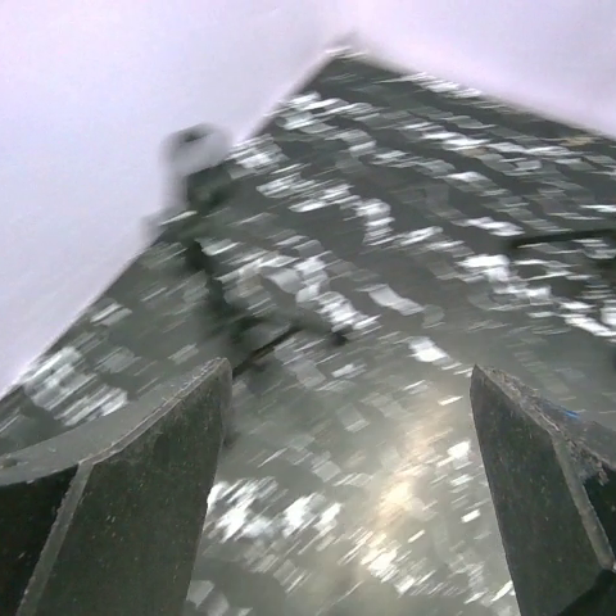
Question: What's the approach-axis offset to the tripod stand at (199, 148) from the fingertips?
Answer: 7.7 inches ahead.

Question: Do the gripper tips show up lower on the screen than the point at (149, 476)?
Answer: No.

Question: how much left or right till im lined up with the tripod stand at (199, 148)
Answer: From here, 3.8 inches left.

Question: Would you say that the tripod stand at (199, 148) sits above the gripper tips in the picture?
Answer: Yes.

